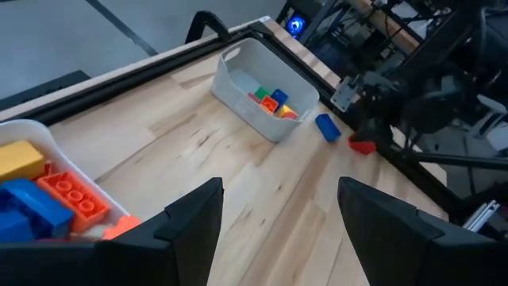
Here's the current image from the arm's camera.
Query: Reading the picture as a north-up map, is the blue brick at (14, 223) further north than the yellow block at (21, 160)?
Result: no
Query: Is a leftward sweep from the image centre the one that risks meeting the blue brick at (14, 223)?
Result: yes
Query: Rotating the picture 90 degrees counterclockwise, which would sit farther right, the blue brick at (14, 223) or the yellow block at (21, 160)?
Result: the blue brick
